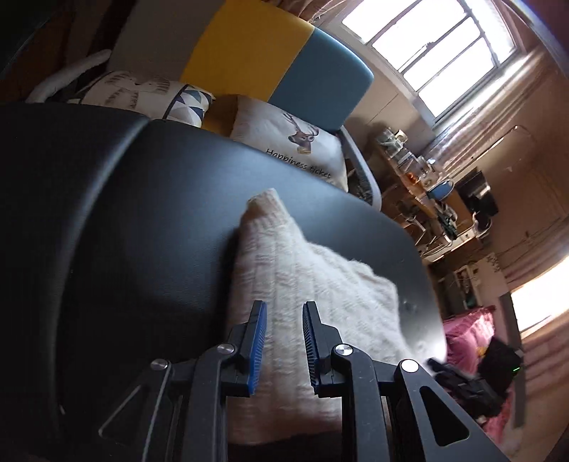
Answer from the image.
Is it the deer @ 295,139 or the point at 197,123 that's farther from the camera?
the deer @ 295,139

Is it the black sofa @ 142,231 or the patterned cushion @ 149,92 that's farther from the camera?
the patterned cushion

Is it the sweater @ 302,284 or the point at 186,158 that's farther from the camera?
the point at 186,158

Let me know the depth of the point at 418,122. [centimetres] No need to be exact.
around 113 cm

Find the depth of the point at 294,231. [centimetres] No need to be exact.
around 26 cm

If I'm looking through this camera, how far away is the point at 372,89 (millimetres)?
around 963 mm

